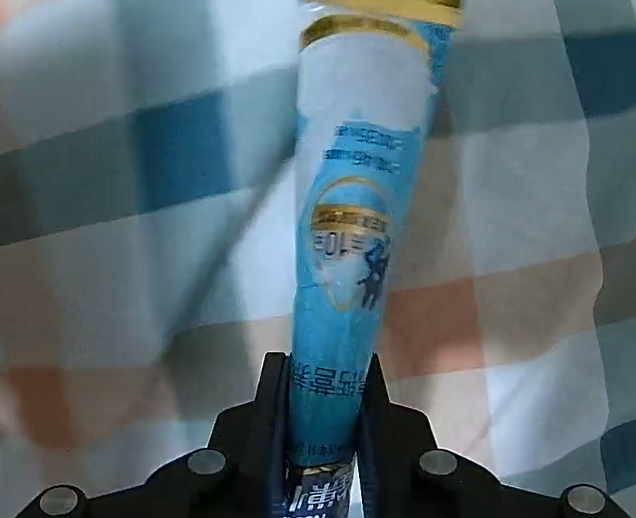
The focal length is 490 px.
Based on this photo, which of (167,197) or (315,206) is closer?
(315,206)

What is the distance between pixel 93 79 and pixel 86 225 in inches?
1.53

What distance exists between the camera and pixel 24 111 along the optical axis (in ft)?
0.38

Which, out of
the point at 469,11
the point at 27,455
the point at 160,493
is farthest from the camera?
the point at 27,455

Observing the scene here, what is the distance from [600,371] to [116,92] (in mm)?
151

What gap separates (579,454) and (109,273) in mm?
143

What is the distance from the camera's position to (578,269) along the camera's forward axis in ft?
0.37

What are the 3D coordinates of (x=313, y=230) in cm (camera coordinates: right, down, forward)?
(-0.1, -0.5, 8.6)

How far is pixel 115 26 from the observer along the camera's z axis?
0.363 feet

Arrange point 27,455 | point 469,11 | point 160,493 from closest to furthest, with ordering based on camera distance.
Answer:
point 160,493, point 469,11, point 27,455

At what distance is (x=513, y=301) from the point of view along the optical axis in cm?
11.6

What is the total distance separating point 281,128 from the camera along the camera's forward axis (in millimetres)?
115

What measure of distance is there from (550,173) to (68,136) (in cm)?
12.6

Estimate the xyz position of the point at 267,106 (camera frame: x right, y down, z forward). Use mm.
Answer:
(-12, -37, 114)

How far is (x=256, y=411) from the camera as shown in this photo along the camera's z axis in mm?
91

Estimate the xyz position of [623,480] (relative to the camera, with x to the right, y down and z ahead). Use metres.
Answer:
(0.099, 0.073, 0.123)

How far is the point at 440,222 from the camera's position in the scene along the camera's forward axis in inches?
4.54

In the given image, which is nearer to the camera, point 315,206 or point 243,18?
point 315,206

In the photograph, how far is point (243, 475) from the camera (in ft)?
0.25

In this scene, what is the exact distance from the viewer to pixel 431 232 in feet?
0.38

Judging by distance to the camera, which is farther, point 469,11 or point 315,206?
point 469,11

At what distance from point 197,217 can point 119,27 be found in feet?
0.18

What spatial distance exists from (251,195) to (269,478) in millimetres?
68
